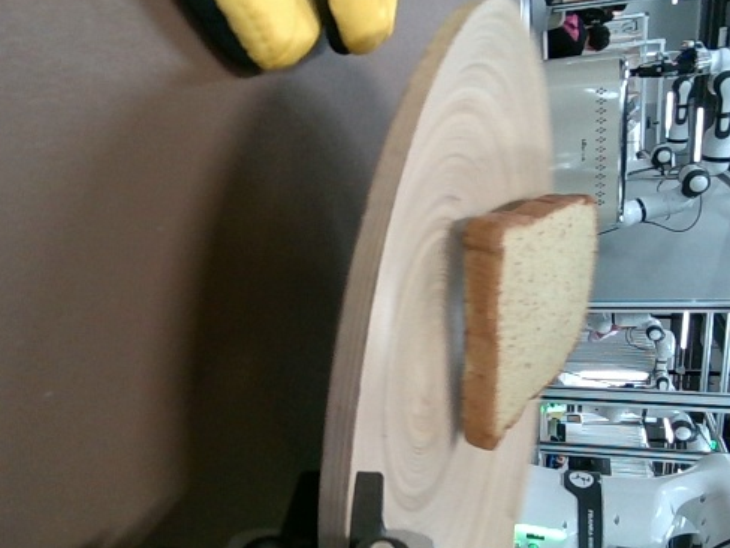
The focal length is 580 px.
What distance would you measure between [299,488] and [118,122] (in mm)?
98

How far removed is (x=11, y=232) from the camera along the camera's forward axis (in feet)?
0.34

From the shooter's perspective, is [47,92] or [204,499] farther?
[204,499]

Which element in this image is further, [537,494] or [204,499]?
[537,494]

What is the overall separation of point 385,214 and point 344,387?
1.55 inches

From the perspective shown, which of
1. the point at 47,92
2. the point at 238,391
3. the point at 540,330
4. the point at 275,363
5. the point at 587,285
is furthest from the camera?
the point at 587,285

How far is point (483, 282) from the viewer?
0.741 feet

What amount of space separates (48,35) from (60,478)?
0.09m

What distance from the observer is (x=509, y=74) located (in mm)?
237

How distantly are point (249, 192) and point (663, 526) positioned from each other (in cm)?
90.6

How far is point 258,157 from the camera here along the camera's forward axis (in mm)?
184

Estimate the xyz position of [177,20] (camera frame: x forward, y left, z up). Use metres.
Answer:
(0.148, 0.047, 0.064)

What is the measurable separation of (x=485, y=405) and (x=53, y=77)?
7.64 inches

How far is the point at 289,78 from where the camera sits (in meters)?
0.21

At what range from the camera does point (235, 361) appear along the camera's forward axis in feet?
0.56

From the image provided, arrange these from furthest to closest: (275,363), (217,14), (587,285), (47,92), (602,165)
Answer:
(602,165) > (587,285) > (275,363) > (217,14) > (47,92)

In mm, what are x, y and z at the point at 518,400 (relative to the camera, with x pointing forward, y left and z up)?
(264, -71, -58)

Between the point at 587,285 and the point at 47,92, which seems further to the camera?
the point at 587,285

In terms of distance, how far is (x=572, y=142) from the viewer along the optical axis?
0.87 meters

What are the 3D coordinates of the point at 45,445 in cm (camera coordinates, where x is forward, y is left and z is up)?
(10.9, 6.0, -3.2)

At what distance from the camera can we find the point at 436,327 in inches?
8.91

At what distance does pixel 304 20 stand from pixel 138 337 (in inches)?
4.12

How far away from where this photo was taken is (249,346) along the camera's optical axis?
177mm
